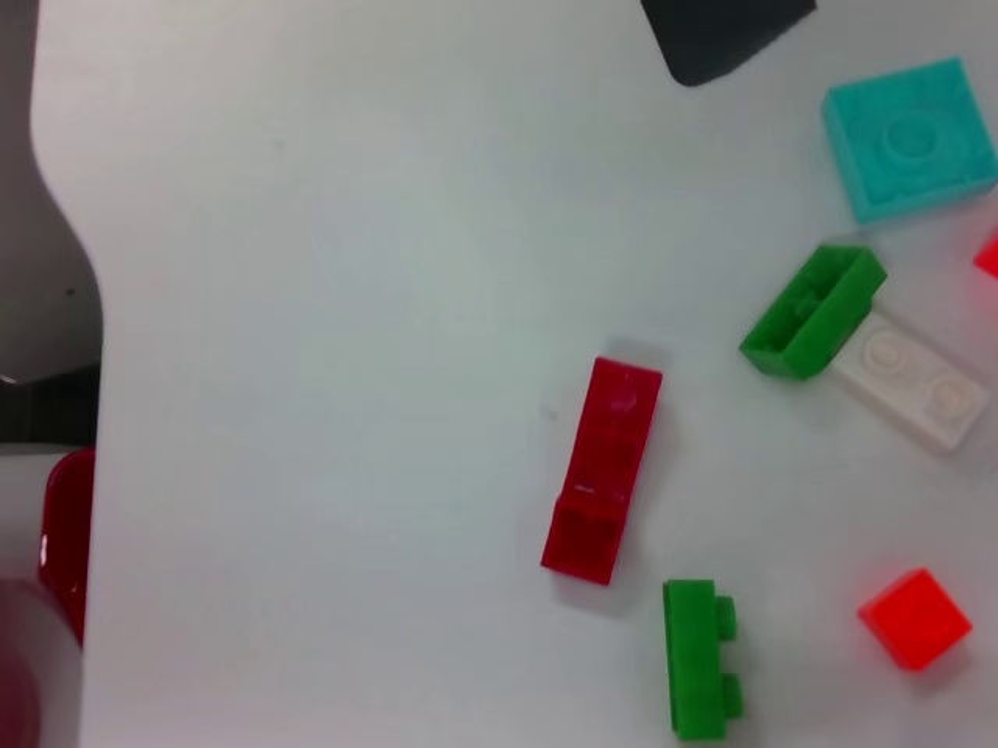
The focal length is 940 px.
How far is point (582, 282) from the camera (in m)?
0.230
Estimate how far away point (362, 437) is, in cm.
22.6
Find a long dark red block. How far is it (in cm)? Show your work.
Pixel: (602, 469)
Opposite edges: (574, 576), (629, 365)
Size in pixels = sqrt((629 - 574)^2 + (576 - 365)^2) = 218 px
Physical size: about 4.9 cm
Distance = focal length * physical size / size in pixels = 940 * 4.9 / 218 = 21.1 cm
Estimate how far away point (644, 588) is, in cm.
21.2
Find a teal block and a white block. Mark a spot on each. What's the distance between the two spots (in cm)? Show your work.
Teal block: at (909, 134), depth: about 22.0 cm
White block: at (909, 379), depth: about 20.9 cm
Difference across the image: about 5.7 cm
Depth difference = 22.0 - 20.9 = 1.1 cm
Distance = sqrt(difference across the image^2 + depth difference^2) = sqrt(5.7^2 + 1.1^2) = 5.8 cm
